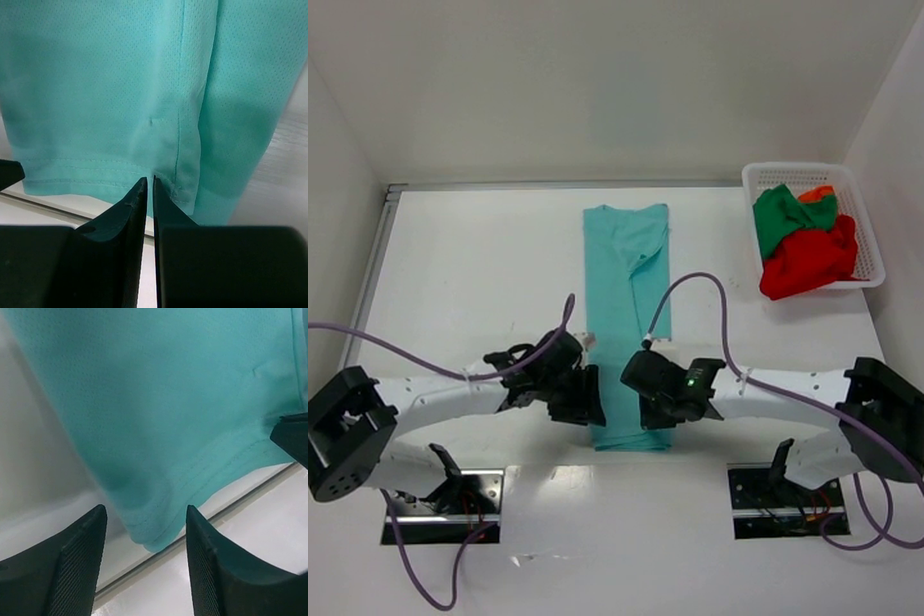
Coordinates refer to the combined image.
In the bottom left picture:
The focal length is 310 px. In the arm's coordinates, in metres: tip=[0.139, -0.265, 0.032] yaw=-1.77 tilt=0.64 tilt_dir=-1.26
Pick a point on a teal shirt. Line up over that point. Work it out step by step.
Teal shirt: at (164, 400)
Where the gripper would land: (129, 493)
Error right in the image: about 0.023 m
Error up in the image: about 0.044 m
Image right, in the arm's axes = (cos(yaw), sin(yaw)) = (cos(-1.77), sin(-1.77)) = (-0.198, -0.980)
Image up, in the arm's axes = (-sin(yaw), cos(yaw)) = (0.980, -0.198)
Move = error right * image right + error up * image up = 0.023 * (-0.198, -0.980) + 0.044 * (0.980, -0.198) = (0.039, -0.031) m
New position = tip + move = (0.139, -0.265) + (0.039, -0.031) = (0.178, -0.296) m
Distance to move = sqrt(0.039^2 + (-0.031)^2) = 0.050 m
Lined up before moving (within 0.02 m)? 0.050 >= 0.02, so no
